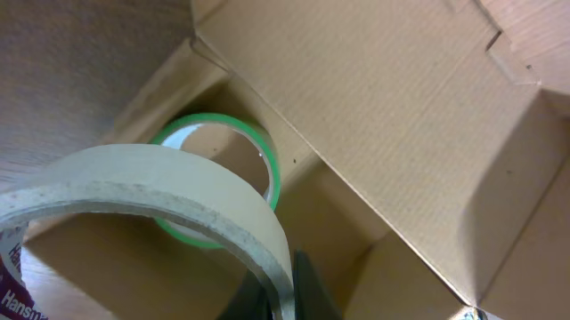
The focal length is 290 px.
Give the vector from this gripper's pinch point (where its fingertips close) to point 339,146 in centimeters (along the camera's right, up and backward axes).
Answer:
(2.7, 4.1, -3.8)

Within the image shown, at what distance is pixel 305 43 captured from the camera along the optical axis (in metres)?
0.132

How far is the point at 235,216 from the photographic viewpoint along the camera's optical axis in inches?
2.82

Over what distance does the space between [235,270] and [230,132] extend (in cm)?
12.0

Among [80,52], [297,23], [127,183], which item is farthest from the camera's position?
[80,52]

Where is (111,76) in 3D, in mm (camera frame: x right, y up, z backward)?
(-132, 65, -222)

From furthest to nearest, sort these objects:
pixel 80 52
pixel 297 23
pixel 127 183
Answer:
pixel 80 52 → pixel 297 23 → pixel 127 183

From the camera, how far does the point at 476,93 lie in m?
0.155

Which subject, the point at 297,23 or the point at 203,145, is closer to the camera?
the point at 297,23

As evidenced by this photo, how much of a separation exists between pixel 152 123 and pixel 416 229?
0.495ft

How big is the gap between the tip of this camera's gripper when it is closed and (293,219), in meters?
0.149

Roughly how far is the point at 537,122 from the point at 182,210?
0.197 m

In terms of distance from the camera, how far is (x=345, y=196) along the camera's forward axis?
0.785 feet

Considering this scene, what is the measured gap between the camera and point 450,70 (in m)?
0.151

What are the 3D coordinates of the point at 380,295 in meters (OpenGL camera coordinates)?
(0.069, -0.096, -0.201)

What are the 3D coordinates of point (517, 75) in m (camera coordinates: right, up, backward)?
(0.132, 0.047, -0.161)

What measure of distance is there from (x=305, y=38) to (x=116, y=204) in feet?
0.348

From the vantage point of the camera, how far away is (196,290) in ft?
0.692

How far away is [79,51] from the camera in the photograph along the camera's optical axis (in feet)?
0.717

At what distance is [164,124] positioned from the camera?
176 millimetres

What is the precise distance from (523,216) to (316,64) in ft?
0.461

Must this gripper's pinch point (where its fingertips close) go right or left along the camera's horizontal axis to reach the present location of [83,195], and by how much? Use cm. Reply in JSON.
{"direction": "left", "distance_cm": 4.4}

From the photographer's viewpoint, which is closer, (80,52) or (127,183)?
(127,183)

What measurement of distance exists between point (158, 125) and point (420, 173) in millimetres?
148

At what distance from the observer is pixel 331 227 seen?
24.4cm

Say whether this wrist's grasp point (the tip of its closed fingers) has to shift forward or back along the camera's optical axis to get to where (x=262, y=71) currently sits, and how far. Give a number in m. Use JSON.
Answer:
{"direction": "forward", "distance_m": 0.032}

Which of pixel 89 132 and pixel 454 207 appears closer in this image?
pixel 454 207
